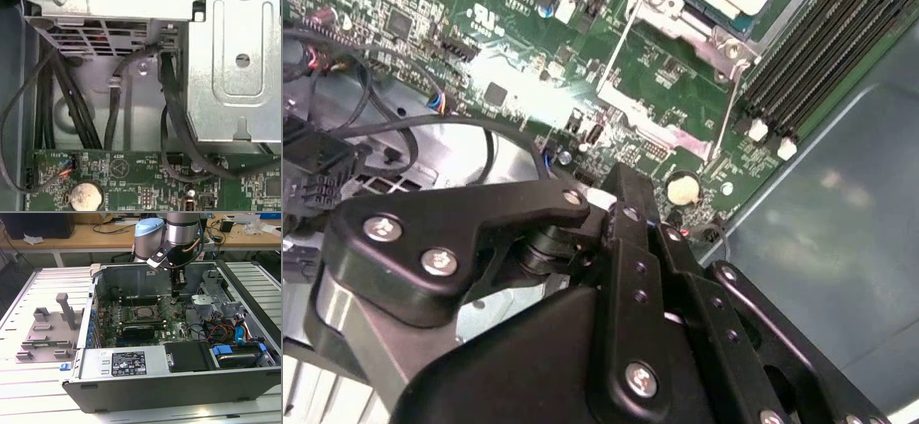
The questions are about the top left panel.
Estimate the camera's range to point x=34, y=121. about 25.8 centimetres
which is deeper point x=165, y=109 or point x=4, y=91 point x=165, y=109
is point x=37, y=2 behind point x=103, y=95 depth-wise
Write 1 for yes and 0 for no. 0
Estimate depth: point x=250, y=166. about 23.0 centimetres
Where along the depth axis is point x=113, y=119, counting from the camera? about 25.6 centimetres
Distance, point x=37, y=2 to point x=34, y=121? about 11.1 centimetres
